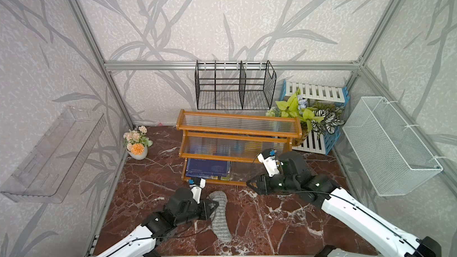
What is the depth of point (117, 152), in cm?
112.7
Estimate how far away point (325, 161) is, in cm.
107.4
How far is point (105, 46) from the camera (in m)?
0.905
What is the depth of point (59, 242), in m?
0.727
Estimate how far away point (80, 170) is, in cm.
65.8
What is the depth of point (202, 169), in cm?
98.6
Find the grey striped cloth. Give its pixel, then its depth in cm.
(222, 232), 73.0 cm
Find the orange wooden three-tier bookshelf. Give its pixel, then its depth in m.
(215, 147), 1.076 m
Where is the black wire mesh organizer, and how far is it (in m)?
(229, 85), 1.072 m
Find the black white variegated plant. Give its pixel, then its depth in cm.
(330, 113), 91.3 cm
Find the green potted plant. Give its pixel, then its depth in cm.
(295, 106), 94.3 cm
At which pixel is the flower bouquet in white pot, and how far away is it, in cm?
(136, 142), 99.7 cm
